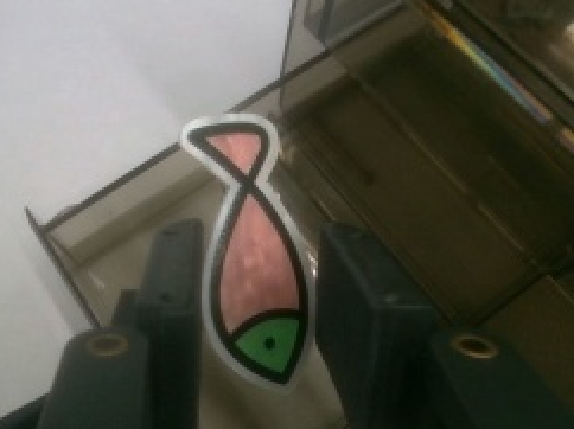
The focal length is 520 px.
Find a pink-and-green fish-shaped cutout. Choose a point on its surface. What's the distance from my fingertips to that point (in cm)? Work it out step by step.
Where the fingertips would meet: pixel (253, 257), depth ≈ 11.2 cm
Pink-and-green fish-shaped cutout: pixel (257, 273), depth ≈ 9.2 cm
Ahead = object depth − fingertip depth = 9.2 − 11.2 = -2.0 cm
Right of the fingertips ≈ -0.1 cm
Down from the fingertips ≈ 0.2 cm
Distance = √(ahead² + right² + down²) = √((-2.0)² + (-0.1)² + 0.2²) = 2.0 cm
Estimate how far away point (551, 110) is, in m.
0.08
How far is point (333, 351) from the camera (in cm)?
8.7
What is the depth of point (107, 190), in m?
0.14
